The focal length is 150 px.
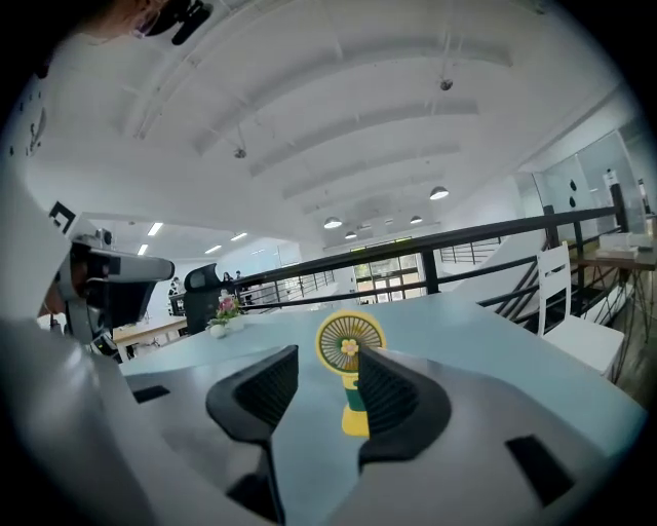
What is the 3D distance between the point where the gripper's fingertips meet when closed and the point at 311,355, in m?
0.316

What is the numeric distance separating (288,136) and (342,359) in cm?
362.8

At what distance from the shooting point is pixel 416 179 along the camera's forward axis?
4353 millimetres

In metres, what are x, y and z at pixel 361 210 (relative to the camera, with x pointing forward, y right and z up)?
(5.715, 1.300, 2.251)

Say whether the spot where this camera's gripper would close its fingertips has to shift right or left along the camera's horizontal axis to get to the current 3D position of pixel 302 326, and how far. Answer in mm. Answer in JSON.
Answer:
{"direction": "left", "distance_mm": 98}

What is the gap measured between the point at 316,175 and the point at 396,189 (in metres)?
2.745

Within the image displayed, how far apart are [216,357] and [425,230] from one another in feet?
24.106

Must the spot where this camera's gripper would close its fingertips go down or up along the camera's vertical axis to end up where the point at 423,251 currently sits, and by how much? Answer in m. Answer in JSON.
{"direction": "up", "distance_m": 0.137}

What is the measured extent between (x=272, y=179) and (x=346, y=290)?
550.7cm

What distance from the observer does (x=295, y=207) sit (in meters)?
5.208

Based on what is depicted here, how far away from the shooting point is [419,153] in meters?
3.307

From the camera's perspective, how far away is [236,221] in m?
3.282

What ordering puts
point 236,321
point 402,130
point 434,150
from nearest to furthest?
1. point 236,321
2. point 402,130
3. point 434,150

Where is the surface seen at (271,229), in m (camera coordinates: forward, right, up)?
(4.332, -1.669, 1.135)

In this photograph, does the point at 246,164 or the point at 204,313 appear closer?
the point at 204,313

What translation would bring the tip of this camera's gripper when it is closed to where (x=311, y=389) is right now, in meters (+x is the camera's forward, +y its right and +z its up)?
(0.133, -0.023, -0.169)

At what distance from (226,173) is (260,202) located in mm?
1222

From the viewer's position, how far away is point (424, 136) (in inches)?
107.49

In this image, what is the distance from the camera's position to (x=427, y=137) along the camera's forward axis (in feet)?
9.038

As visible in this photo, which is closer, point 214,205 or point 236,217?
point 214,205

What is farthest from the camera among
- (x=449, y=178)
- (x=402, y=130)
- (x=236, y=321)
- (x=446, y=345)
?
(x=449, y=178)

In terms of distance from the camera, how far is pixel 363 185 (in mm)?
4600

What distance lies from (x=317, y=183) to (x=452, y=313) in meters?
4.705

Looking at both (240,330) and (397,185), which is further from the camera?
(397,185)

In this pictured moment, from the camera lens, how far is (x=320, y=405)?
0.199m

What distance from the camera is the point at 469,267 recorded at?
4069mm

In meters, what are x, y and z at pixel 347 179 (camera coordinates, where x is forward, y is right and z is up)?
(4.167, 0.564, 2.614)
